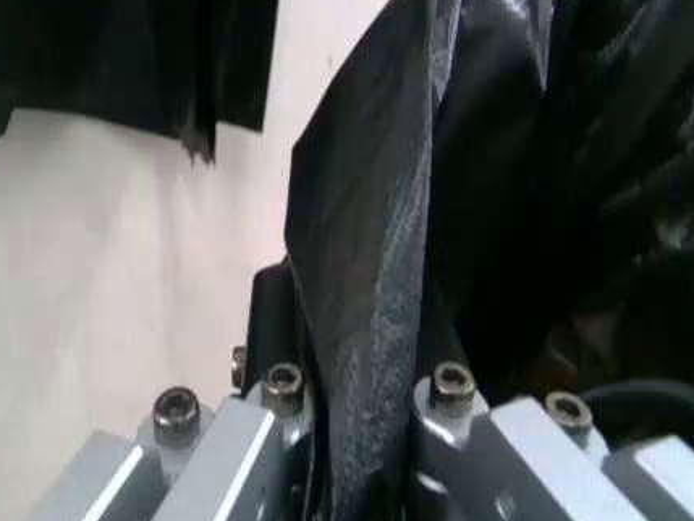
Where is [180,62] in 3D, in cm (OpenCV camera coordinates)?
(-11.7, -10.4, 35.5)

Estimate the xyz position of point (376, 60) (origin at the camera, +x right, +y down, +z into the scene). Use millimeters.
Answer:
(6, -35, 122)

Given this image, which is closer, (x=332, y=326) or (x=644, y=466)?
(x=644, y=466)

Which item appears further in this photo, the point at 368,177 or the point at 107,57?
the point at 107,57

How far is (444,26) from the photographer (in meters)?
0.121

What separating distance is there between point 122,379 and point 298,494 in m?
0.386

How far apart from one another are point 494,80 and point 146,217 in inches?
12.84

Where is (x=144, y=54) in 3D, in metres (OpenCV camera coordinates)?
(-0.142, -0.109, 0.353)

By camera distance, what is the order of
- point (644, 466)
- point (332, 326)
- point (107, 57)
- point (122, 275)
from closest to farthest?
point (644, 466) → point (332, 326) → point (107, 57) → point (122, 275)

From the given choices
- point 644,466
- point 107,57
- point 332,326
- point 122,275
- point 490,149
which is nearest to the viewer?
point 644,466

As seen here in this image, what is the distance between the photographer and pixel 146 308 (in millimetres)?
424

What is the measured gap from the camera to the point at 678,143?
18.9 cm

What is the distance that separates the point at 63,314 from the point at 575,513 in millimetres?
404

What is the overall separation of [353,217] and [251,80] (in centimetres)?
29.0

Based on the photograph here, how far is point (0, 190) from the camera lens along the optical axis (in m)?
0.337

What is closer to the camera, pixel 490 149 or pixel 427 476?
pixel 427 476

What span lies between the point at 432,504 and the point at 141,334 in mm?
385

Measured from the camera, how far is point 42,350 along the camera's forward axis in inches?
15.10

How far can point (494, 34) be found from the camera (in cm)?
13.9

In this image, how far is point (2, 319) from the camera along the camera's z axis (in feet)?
1.182

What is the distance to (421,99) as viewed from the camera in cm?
10.9

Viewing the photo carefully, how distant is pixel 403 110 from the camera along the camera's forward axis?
11.1 cm

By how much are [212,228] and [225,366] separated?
10.8 centimetres
